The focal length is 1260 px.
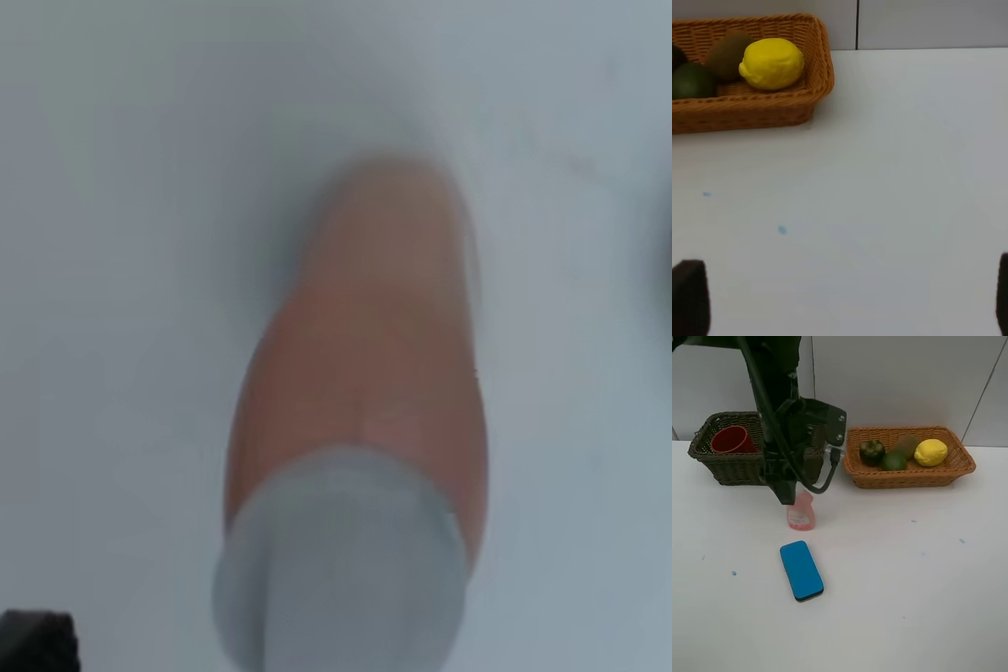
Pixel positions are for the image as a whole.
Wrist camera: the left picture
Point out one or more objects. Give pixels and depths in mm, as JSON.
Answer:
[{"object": "white cap", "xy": [339, 600], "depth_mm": 134}]

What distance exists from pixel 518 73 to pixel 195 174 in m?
0.060

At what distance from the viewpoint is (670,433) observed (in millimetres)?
241

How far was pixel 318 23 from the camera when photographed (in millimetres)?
221

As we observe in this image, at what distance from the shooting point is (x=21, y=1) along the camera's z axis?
22.2 centimetres

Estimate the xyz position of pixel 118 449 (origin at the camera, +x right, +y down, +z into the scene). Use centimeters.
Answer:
(-4.0, 2.1, 24.0)

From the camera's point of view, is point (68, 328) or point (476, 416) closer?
point (476, 416)

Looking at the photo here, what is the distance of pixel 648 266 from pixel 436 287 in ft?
0.218

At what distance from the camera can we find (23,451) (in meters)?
0.242

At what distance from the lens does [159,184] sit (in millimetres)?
230

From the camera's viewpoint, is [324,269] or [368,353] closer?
[368,353]

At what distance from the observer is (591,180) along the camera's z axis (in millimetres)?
226

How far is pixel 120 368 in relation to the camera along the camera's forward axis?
0.236 m

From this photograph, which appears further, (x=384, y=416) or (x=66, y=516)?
(x=66, y=516)

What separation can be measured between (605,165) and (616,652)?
0.318ft

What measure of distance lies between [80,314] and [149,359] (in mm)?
15

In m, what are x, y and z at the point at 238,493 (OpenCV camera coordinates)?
(-0.011, 0.018, 0.147)

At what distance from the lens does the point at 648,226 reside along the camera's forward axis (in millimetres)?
228
